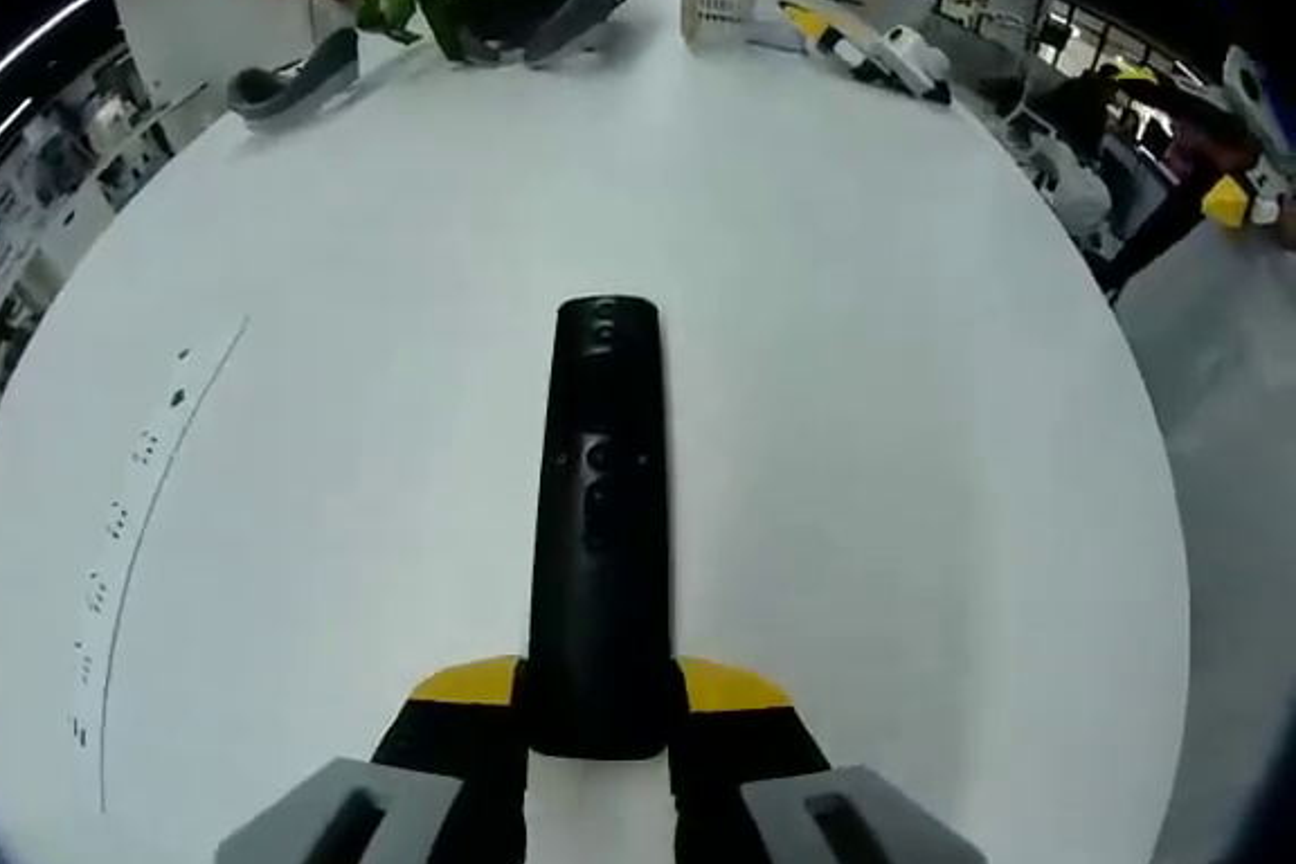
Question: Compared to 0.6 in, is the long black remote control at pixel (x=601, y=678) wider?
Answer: yes

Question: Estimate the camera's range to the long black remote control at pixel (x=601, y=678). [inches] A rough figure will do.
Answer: approx. 4 in

